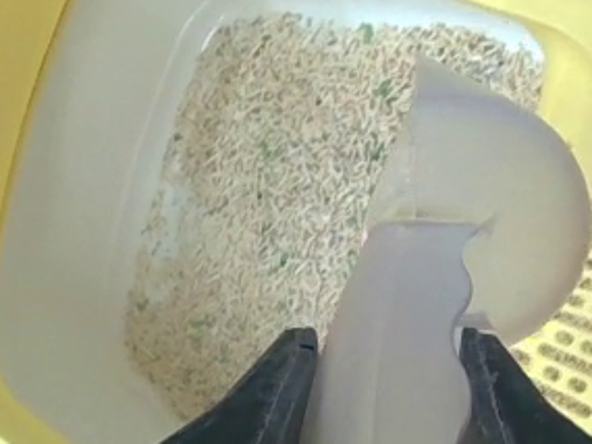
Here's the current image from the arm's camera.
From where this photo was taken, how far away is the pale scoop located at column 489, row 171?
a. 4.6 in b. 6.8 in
b

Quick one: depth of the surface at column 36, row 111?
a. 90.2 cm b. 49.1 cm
b

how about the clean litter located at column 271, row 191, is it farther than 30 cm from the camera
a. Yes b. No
a

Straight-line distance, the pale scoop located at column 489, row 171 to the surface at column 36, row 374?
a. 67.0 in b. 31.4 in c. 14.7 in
c

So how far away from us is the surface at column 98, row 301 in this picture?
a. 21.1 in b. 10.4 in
a

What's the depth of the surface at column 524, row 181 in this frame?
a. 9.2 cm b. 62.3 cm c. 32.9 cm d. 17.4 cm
d

